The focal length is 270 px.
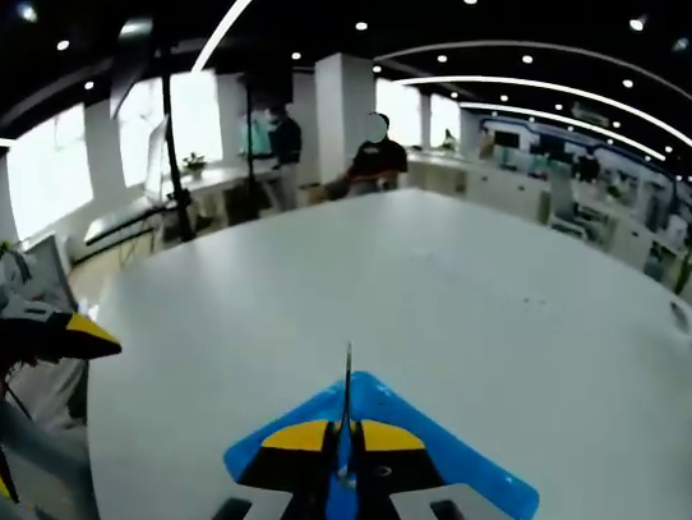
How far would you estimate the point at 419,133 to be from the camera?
17.278ft

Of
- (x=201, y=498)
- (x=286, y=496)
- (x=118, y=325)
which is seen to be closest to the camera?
(x=286, y=496)

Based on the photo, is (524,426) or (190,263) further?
(190,263)

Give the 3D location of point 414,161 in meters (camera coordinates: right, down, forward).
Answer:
(0.882, -1.293, 3.287)

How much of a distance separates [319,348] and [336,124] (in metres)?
3.874

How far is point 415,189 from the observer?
1121mm

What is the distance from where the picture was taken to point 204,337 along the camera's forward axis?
0.990 feet

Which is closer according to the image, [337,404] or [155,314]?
[337,404]

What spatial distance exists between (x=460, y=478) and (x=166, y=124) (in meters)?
0.874

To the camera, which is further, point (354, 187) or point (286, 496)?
point (354, 187)

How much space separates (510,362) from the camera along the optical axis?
251 millimetres

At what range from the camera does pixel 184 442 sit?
168 mm

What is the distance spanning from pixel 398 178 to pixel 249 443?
7.801 feet

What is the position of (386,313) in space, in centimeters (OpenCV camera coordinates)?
(5.3, 6.9, 34.4)

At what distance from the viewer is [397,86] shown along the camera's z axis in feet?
15.030

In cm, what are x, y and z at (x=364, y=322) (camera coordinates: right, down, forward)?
(2.3, 7.8, 33.0)

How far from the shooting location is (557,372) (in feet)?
0.735

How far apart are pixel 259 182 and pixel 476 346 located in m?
2.217

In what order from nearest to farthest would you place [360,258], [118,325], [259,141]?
[118,325]
[360,258]
[259,141]

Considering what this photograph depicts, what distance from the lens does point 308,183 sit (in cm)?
451.2

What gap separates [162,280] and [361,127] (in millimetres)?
3862

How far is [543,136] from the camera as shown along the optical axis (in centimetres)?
384.3

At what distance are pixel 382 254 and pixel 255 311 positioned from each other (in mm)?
261
